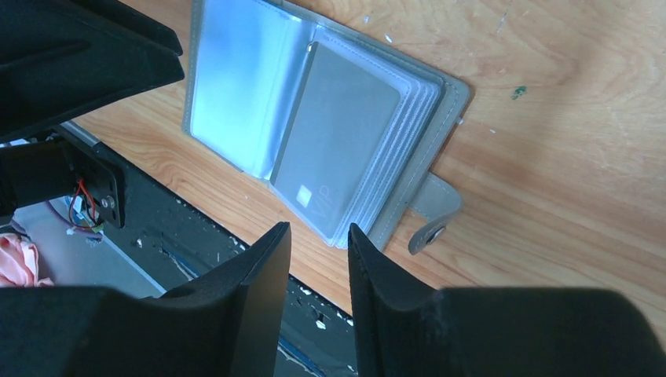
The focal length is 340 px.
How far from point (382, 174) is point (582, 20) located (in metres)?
0.09

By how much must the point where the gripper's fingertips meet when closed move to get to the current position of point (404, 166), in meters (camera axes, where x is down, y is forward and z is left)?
(-0.029, 0.005, -0.040)

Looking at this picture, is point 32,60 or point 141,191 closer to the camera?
point 32,60

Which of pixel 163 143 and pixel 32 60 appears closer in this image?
pixel 32 60

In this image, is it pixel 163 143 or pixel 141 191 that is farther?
pixel 141 191

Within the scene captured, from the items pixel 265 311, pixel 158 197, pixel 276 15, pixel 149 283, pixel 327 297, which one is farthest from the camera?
pixel 149 283

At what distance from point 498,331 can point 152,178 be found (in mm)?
331

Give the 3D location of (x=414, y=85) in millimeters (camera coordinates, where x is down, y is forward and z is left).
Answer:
(-41, 135, -34)

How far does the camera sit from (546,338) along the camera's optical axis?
30mm

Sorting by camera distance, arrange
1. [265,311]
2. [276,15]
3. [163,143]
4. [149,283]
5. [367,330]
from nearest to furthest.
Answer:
[367,330], [265,311], [276,15], [163,143], [149,283]

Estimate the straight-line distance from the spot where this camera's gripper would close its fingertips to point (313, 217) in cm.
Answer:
3.8

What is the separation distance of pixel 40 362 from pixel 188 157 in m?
0.25

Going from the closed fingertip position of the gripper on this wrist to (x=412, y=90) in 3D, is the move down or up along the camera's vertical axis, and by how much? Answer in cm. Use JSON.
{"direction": "up", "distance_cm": 5.8}

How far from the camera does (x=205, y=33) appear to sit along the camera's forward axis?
7.35 inches

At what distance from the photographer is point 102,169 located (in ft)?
1.10

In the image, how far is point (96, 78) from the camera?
5.46 inches

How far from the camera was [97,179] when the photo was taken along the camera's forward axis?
347mm

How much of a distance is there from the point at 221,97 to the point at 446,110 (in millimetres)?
130

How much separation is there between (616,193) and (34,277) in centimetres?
82.1

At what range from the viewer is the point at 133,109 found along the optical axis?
0.948ft

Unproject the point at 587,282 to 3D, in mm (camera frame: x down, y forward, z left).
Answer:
(39, 135, -104)

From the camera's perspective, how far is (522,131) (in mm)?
133

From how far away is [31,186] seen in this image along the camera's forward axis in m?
0.33

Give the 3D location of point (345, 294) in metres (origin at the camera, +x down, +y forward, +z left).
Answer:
(0.068, 0.214, -0.010)

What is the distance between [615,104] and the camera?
0.12 metres

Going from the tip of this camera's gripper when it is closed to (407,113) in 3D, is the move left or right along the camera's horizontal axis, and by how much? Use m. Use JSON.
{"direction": "right", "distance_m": 0.038}

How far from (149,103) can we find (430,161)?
0.23 meters
